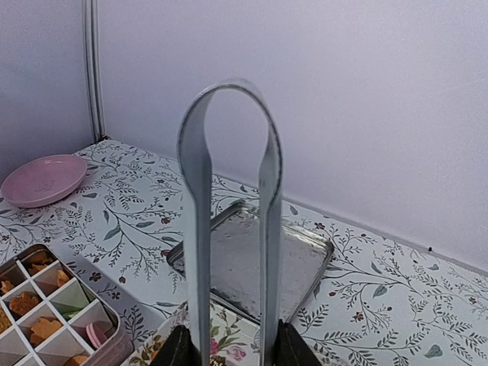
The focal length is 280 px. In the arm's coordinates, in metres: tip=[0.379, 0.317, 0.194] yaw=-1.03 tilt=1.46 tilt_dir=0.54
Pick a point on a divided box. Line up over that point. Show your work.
Divided box: pixel (34, 287)
Going straight down, the gripper lands: below the image
Gap right in the image ~ -0.213 m
Gap up in the image ~ 0.102 m
Image right, in the arm's axes = (cos(yaw), sin(yaw)) = (cos(-1.03), sin(-1.03)) = (0.515, -0.857)
Image up, in the arm's axes = (-sin(yaw), cos(yaw)) = (0.857, 0.515)
Move = gap right * image right + gap up * image up = -0.213 * (0.515, -0.857) + 0.102 * (0.857, 0.515) = (-0.022, 0.235) m
Goal = tip + move = (0.379, 0.317) + (-0.022, 0.235) = (0.357, 0.552) m
Length of the move = sqrt((-0.022)**2 + 0.235**2) = 0.236 m
Lined up to begin with (within 0.02 m)? 0.236 >= 0.02, so no
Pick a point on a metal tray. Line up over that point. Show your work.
Metal tray: pixel (235, 244)
Going straight down, the gripper lands: below the image
Gap right in the image ~ 0.014 m
Gap up in the image ~ 0.251 m
Image right, in the arm's axes = (cos(yaw), sin(yaw)) = (cos(-1.03), sin(-1.03)) = (0.515, -0.857)
Image up, in the arm's axes = (-sin(yaw), cos(yaw)) = (0.857, 0.515)
Move = gap right * image right + gap up * image up = 0.014 * (0.515, -0.857) + 0.251 * (0.857, 0.515) = (0.222, 0.117) m
Goal = tip + move = (0.379, 0.317) + (0.222, 0.117) = (0.601, 0.434) m
Length of the move = sqrt(0.222**2 + 0.117**2) = 0.251 m
Lined up to begin with (within 0.02 m)? 0.251 >= 0.02, so no
